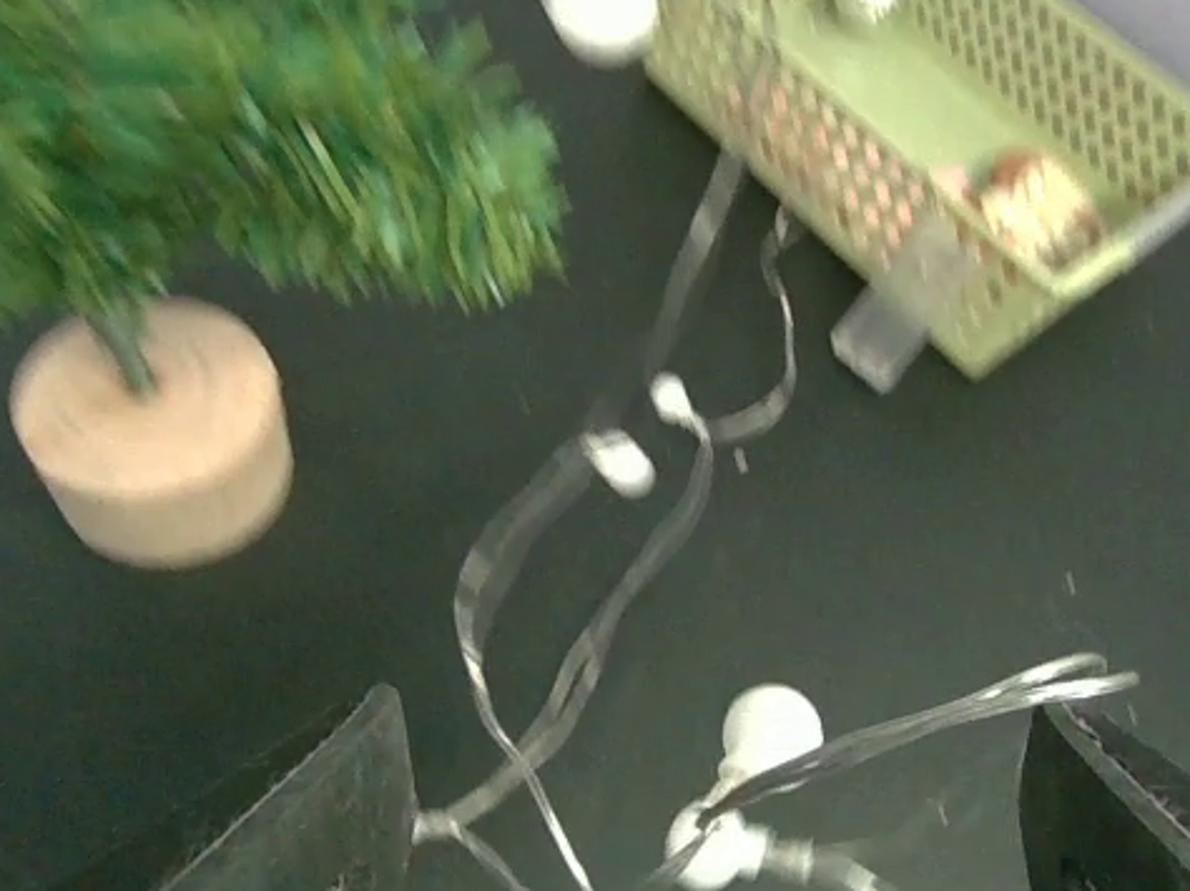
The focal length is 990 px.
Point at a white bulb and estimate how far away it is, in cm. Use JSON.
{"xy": [769, 726], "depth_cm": 37.6}
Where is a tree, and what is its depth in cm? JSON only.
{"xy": [166, 53], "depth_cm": 17.4}
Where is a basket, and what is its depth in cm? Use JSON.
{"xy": [987, 66], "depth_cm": 62.8}
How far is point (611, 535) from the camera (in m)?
0.405
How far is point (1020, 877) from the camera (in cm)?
36.8
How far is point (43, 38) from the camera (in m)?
0.159
